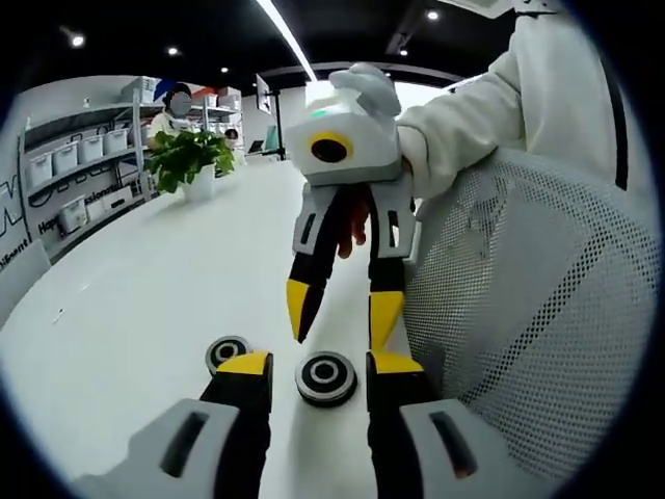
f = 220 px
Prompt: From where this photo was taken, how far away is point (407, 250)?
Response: About 141 mm from the camera.

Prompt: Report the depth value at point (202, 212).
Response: 571 mm or so.

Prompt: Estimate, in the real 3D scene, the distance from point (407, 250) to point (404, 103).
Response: The distance is about 5865 mm.

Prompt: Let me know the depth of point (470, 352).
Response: Looks like 147 mm.

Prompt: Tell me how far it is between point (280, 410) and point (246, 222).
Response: About 401 mm, straight-line.

